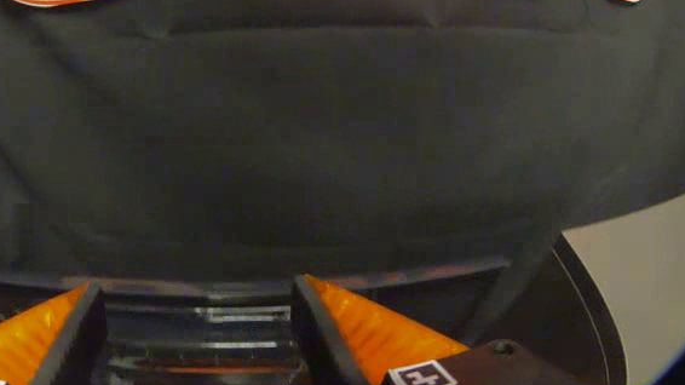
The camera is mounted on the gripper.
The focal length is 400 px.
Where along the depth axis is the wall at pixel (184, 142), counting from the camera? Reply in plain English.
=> 47.3 centimetres from the camera.
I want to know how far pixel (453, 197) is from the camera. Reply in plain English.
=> About 59.8 centimetres.
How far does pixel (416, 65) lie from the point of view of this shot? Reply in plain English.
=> 46.7 centimetres, roughly.
